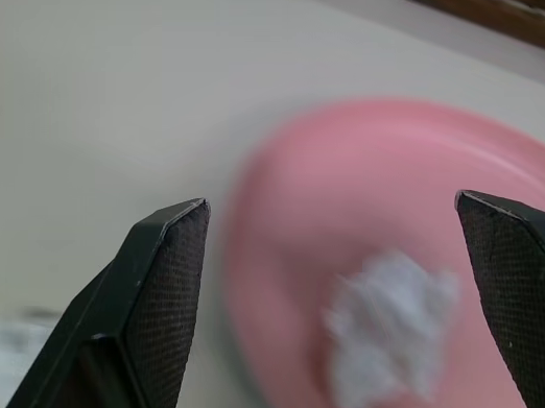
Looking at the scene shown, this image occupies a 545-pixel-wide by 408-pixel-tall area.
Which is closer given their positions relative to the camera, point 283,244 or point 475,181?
point 283,244

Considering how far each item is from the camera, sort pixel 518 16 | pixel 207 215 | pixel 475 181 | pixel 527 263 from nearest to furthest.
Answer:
pixel 527 263
pixel 207 215
pixel 475 181
pixel 518 16

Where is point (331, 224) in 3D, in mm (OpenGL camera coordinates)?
(24, -9, -171)

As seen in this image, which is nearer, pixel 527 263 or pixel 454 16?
pixel 527 263

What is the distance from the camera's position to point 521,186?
0.212 m

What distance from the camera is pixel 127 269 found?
0.066m

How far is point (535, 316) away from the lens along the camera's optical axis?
2.71 inches

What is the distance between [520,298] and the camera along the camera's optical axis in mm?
73

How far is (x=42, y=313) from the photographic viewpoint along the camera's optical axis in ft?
0.468

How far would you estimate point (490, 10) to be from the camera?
0.370 metres

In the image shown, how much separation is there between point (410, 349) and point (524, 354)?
6.6 cm

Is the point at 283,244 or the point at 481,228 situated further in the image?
the point at 283,244

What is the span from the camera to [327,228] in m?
0.169

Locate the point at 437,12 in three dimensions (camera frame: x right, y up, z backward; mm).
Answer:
(160, 186, -384)

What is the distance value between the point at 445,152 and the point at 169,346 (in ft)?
0.623

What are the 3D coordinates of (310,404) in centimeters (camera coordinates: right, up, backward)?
(1.1, -5.6, -11.7)

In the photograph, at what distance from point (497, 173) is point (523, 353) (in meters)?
0.168

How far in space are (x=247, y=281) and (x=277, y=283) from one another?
0.012m

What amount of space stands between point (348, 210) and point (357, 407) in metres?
0.082

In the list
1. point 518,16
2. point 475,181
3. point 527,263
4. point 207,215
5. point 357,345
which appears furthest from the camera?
point 518,16

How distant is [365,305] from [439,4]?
352mm

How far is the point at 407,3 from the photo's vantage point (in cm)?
38.6

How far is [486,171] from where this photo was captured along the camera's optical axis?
0.217 metres
